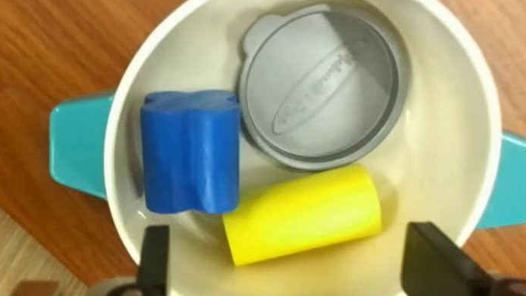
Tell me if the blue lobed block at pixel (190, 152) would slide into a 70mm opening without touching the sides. Yes.
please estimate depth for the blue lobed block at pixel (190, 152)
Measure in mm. 202mm.
